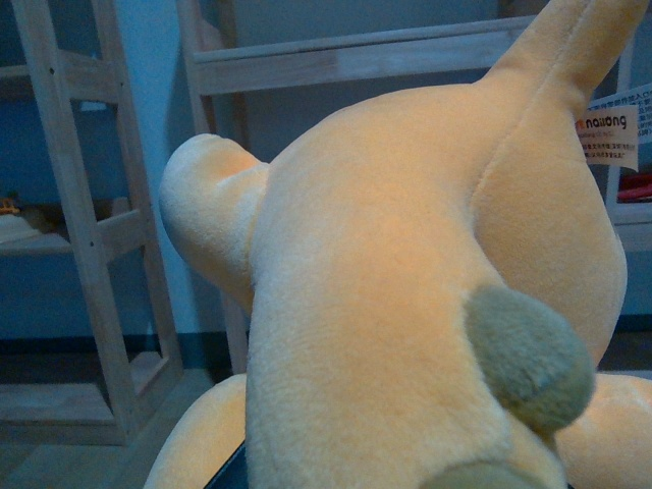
Query: So is the spot at pixel 451,366 further from the camera than 80 mm, would you say?
Result: No
Query: The spot at pixel 157,260 is how far from the camera, in mm? Number only.
Result: 954
Query: Please identify which of the spot at pixel 191,156 and the spot at pixel 573,447 is nearest the camera.
Result: spot at pixel 573,447
